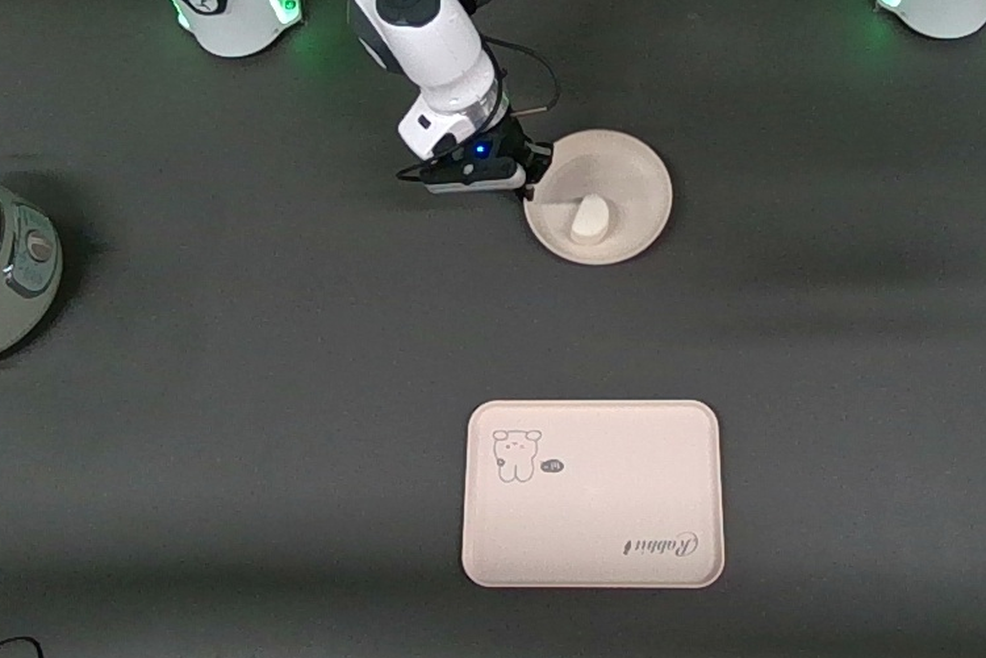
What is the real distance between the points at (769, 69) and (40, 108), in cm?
106.4
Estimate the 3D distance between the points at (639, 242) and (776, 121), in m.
0.269
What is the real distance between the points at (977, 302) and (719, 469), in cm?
39.7
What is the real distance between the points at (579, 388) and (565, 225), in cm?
22.3
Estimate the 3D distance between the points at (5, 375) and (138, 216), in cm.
26.3
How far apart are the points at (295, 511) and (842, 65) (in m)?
0.946
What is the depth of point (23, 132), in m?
1.239
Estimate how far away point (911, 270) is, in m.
1.105
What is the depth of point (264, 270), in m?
1.148
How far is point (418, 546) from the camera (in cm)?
101.4
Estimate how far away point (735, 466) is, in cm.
103.1
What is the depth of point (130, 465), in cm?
106.5
